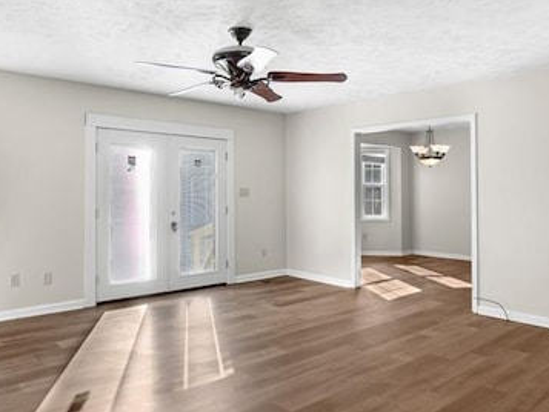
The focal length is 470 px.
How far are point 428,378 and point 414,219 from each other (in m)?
7.08

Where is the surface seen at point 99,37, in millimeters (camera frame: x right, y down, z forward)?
(-1442, -1386, 3771)

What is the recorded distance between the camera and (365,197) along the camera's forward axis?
9.84 metres

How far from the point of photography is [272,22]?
11.3 ft

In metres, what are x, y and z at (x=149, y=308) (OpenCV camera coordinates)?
(-1.44, 1.17, 5.44)

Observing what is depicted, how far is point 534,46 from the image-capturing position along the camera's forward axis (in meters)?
4.08

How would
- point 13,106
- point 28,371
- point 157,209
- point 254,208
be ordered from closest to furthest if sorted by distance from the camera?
point 28,371
point 13,106
point 157,209
point 254,208

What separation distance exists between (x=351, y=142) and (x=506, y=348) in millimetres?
3390

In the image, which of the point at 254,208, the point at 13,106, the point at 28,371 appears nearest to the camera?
the point at 28,371

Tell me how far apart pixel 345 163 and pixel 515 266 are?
101 inches

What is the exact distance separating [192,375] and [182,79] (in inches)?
123

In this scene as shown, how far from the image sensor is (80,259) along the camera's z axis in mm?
5395

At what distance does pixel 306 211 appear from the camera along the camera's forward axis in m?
7.30

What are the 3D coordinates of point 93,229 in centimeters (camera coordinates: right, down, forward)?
(-213, 27, 546)

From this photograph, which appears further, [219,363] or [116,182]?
[116,182]

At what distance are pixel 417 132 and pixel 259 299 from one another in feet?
19.9

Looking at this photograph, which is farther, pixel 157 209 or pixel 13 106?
pixel 157 209

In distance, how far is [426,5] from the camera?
319 cm

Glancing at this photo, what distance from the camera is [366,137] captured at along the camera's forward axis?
372 inches

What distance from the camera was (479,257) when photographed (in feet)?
17.6

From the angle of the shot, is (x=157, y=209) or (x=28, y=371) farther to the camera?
(x=157, y=209)

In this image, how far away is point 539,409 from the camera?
2996mm

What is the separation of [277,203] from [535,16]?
4.70 metres
